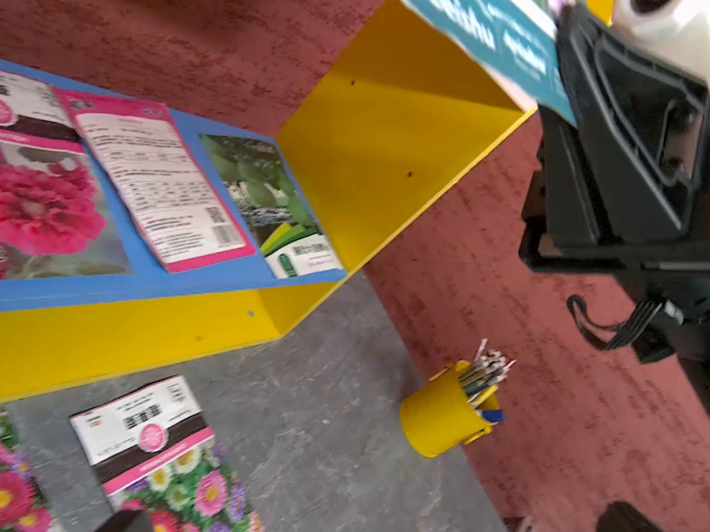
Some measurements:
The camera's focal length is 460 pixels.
Question: The surface at column 603, row 454 or the surface at column 436, row 90, farther from camera? Tell me briefly.
Answer: the surface at column 603, row 454

Question: What is the true 3D distance from the surface at column 603, row 454 to the surface at column 436, row 90? Tell me briefly.
Answer: Roughly 59.6 cm in a straight line.

Question: Measure how far the surface at column 577, row 32 and the surface at column 511, row 38 are from each other. Tell me briefly.
Answer: About 3.5 cm apart.

Question: The surface at column 577, row 32 is less than 20 cm from camera, true?
Answer: Yes.

Question: Which is nearest the camera out of the surface at column 65, row 255 and the surface at column 502, row 233? Answer in a sentence.
Answer: That would be the surface at column 65, row 255.

Question: Please report the distance between the lens and the surface at column 511, row 38. Tell me briefly.
Answer: 12.2 cm.

